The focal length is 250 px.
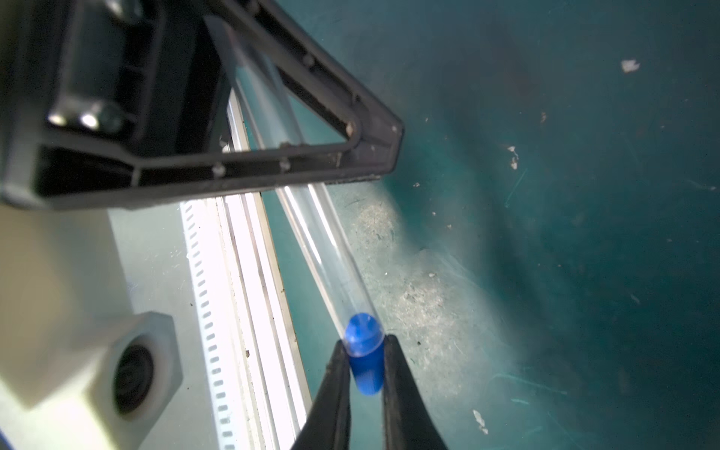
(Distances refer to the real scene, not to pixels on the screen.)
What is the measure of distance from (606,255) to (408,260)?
9.9cm

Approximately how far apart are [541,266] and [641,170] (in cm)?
5.9

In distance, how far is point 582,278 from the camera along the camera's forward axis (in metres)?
0.126

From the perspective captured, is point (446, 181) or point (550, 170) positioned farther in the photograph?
point (446, 181)

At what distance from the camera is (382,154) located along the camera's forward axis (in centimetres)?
8.2

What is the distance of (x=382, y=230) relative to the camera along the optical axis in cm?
18.2

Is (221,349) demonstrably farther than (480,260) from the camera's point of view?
Yes

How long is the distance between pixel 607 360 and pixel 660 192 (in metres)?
0.077

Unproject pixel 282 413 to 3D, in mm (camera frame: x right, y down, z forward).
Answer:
(-68, 165, 220)

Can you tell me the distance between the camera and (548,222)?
134mm

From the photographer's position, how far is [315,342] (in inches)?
8.12

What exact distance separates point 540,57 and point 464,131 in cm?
5.2

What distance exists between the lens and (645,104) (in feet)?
0.386

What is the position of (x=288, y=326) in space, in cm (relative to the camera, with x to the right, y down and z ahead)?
(-6.4, 9.6, 22.4)

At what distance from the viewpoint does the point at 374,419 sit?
0.212ft

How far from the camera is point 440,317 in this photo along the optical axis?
0.158 m

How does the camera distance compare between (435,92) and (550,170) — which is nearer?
(550,170)

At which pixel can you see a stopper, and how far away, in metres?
(366, 374), 0.081 metres
